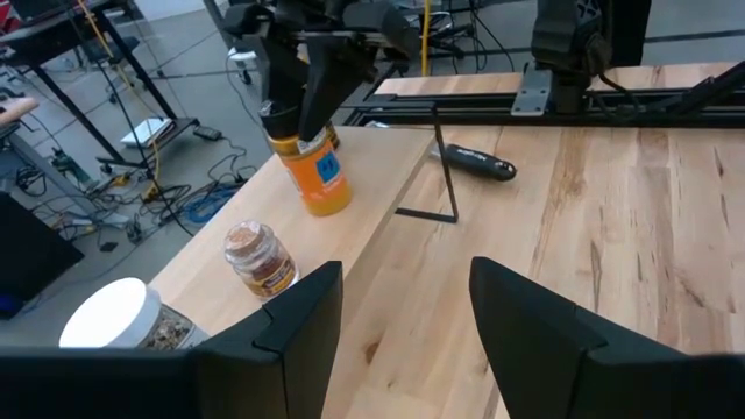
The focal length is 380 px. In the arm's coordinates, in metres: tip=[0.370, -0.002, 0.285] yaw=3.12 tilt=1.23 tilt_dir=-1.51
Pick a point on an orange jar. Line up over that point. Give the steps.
Orange jar: at (317, 175)
Where the gripper would land: below the picture
Offset right in the picture ≈ -0.086 m
Offset up in the picture ≈ 0.213 m
Picture right, in the arm's axes = (cos(yaw), sin(yaw)) = (cos(3.12), sin(3.12)) = (-1.000, 0.022)
Picture up, in the arm's axes = (-sin(yaw), cos(yaw)) = (-0.022, -1.000)
Move = offset right · picture right + offset up · picture up = -0.086 · (-1.000, 0.022) + 0.213 · (-0.022, -1.000) = (0.081, -0.215) m
Goal = tip + move = (0.370, -0.002) + (0.081, -0.215) = (0.451, -0.217) m
Length of the move = √(0.081² + (-0.215)²) = 0.230 m
Lined up to begin with (within 0.02 m)? 0.230 ≥ 0.02, so no
